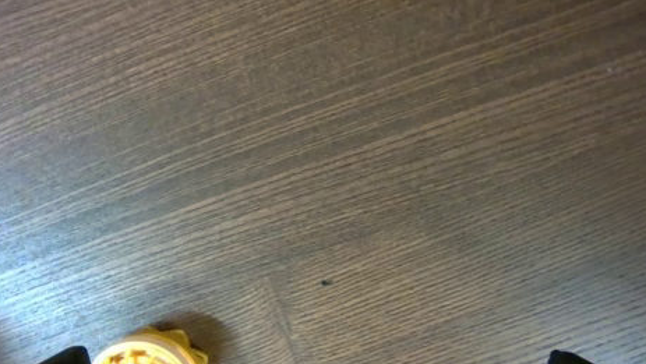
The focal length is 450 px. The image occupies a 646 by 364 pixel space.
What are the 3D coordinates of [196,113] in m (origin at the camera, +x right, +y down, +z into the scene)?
(-0.061, -0.033, 0.218)

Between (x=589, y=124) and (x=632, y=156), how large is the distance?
0.083ft

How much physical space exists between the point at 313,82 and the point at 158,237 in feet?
0.345

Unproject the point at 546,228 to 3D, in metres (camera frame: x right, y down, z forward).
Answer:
(0.105, 0.022, 0.211)

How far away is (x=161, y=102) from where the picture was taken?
21.9 cm

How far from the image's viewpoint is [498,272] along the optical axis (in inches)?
8.33

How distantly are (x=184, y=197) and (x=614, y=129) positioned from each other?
205 millimetres

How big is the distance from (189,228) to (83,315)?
69 millimetres

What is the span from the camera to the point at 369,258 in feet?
0.702

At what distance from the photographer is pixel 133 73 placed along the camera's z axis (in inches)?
8.66

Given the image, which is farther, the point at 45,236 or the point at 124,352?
the point at 45,236

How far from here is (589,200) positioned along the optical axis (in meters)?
0.211

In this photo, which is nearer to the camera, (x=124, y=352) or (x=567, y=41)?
(x=124, y=352)

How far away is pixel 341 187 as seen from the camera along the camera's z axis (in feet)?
0.706

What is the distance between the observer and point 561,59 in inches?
8.38

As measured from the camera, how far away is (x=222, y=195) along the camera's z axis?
0.712ft

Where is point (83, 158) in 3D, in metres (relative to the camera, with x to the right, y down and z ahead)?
(-0.117, -0.011, 0.220)

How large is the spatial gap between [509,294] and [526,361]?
1.31 inches

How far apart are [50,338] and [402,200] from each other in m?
0.185

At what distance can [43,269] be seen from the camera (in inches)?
8.63
